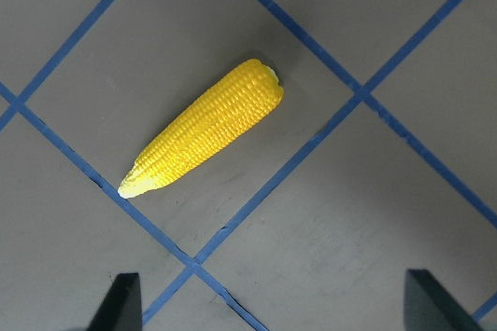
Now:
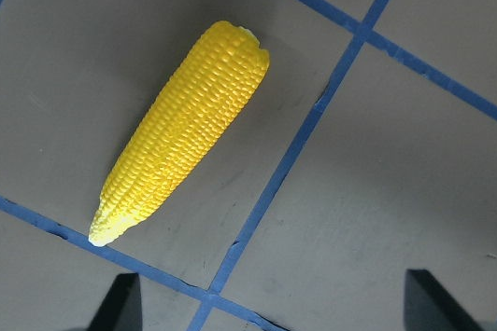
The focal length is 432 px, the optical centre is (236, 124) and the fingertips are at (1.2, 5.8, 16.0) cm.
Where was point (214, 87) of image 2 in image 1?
[236, 103]
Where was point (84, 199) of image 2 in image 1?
[122, 161]
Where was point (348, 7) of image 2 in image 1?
[355, 72]
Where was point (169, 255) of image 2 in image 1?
[172, 223]
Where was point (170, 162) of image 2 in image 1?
[190, 149]
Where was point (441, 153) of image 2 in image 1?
[403, 203]
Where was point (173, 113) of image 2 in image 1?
[202, 114]
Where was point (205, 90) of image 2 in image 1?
[228, 104]
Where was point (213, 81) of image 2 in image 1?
[236, 99]
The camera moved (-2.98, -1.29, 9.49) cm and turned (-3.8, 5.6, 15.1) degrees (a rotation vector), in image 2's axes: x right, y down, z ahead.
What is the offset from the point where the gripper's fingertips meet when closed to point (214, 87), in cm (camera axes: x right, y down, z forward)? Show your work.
Same point in image 1: (236, 103)
Lens distortion: small
With the camera's turn undone = (236, 103) rotated by (3.8, -5.6, -15.1) degrees = (185, 81)
Parallax in x = 185 - 214 = -29 px
Pixels from centre = 185 - 236 = -51 px
Depth = (focal length * move right - pixels from centre * move ahead) / parallax = (432 * (-2.98) - (-51) * 9.49) / (-29) = (-1287.36 - (-483.99)) / (-29) = -803.37 / (-29) = 27.7 cm
Right of the camera = (x - centre x) * depth / focal length = (214 - 236) * 27.7 / 432 = -1.4 cm
Down from the camera = (y - centre y) * depth / focal length = (87 - 124) * 27.7 / 432 = -2.4 cm
Offset = (right, down, depth) - fingertips = (-1.4, -2.4, 27.7) - (1.2, 5.8, 16.0) = (-2.6, -8.2, 11.7) cm
Between the fingers? no
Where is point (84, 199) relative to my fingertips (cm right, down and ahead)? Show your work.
Same point in image 1: (122, 161)
Lens distortion: small
With the camera's turn undone = (122, 161) rotated by (3.8, -5.6, -15.1) degrees = (87, 168)
Parallax in y = 168 - 199 = -31 px
Pixels from centre = 168 - 124 = 44 px
Depth = (focal length * move down - pixels from centre * move ahead) / parallax = (432 * (-1.29) - 44 * 9.49) / (-31) = (-557.28 - 417.56) / (-31) = -974.84 / (-31) = 31.4 cm
Right of the camera = (x - centre x) * depth / focal length = (84 - 236) * 31.4 / 432 = -11.0 cm
Down from the camera = (y - centre y) * depth / focal length = (199 - 124) * 31.4 / 432 = 5.5 cm
Offset = (right, down, depth) - fingertips = (-11.0, 5.5, 31.4) - (1.2, 5.8, 16.0) = (-12.2, -0.3, 15.4) cm
Between the fingers? no
